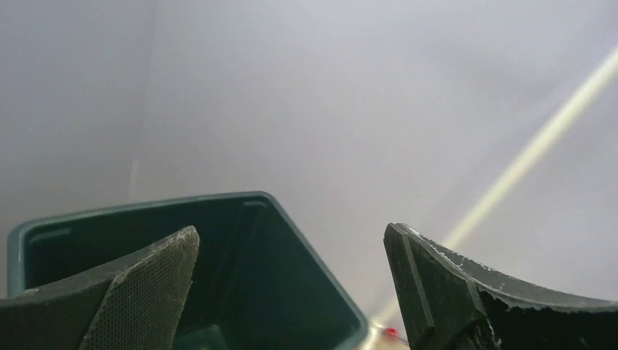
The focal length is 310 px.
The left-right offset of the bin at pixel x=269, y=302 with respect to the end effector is 6.2 centimetres to the left.
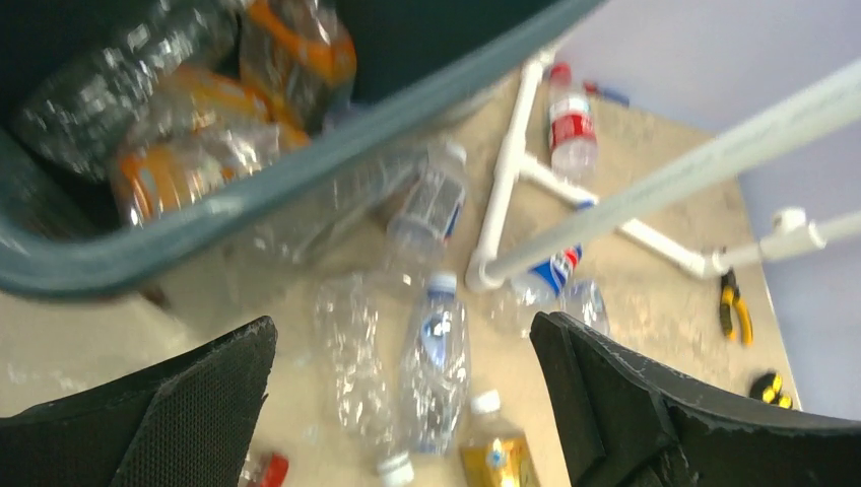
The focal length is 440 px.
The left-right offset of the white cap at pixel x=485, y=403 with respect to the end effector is 5.7 centimetres to the right.
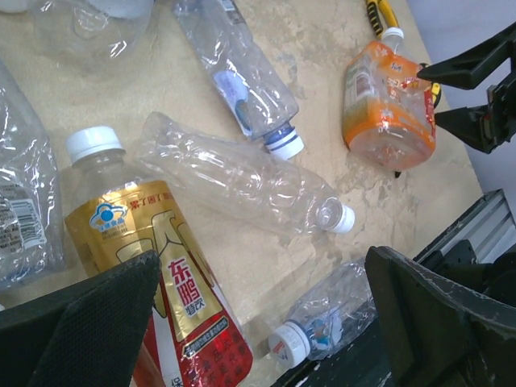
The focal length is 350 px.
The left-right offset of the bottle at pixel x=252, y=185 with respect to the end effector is 1.8 centimetres to the left.
